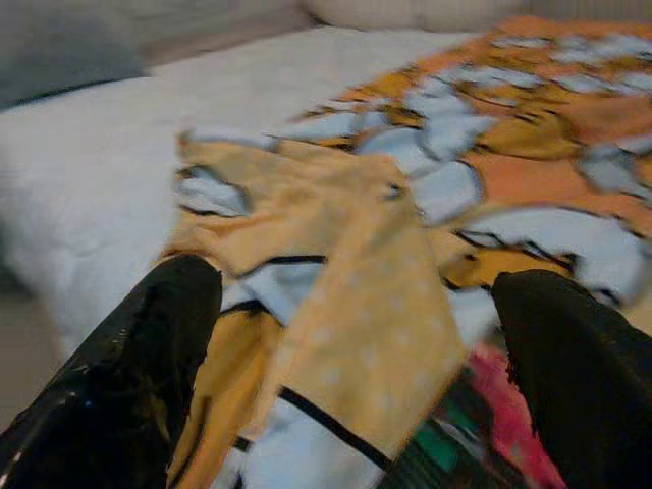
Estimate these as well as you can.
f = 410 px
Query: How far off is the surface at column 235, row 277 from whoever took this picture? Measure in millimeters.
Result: 286
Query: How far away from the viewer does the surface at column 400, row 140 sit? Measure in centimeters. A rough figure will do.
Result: 50
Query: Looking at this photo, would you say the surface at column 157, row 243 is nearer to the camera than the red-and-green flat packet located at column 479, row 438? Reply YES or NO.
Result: NO.
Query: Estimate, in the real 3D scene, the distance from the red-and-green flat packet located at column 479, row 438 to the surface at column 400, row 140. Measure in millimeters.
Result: 362
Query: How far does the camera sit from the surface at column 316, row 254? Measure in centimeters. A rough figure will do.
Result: 29
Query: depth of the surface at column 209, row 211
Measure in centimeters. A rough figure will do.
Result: 41
